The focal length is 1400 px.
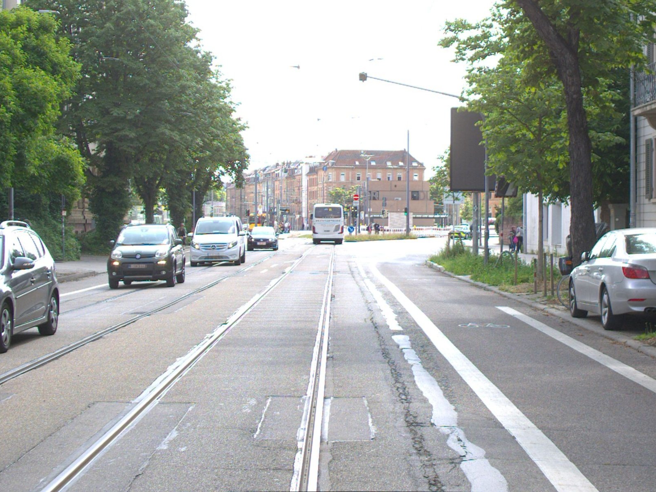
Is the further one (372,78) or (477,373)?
(372,78)

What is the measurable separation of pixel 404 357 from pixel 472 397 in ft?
11.5

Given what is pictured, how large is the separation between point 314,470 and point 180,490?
1194 millimetres

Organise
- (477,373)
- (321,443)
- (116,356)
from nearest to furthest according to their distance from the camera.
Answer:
(321,443) → (477,373) → (116,356)

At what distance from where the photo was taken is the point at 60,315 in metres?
18.8

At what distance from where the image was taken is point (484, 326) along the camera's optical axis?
21.2m

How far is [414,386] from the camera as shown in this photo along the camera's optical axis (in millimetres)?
13196

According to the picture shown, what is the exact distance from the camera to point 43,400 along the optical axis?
1186 cm

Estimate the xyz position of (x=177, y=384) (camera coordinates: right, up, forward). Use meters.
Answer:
(-1.42, -1.30, 13.32)

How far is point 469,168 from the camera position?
51742 mm

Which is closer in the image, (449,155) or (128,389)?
(128,389)

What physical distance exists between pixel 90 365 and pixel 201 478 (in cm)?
688

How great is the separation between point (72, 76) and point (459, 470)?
1527 inches

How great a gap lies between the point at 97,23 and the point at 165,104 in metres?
5.09

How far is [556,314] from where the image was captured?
24.6 m

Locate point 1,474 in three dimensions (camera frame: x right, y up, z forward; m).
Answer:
(-1.94, -1.35, 8.39)

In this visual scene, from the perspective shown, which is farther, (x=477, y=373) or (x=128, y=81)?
(x=128, y=81)

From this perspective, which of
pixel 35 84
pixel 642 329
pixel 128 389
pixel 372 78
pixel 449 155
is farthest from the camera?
pixel 449 155

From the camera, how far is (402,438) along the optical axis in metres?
10.0

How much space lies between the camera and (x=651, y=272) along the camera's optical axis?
1933 cm

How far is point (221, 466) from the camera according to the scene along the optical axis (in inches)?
344

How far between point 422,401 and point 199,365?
3985 millimetres

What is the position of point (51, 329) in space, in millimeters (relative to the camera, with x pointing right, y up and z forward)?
(-3936, -1181, 20018)
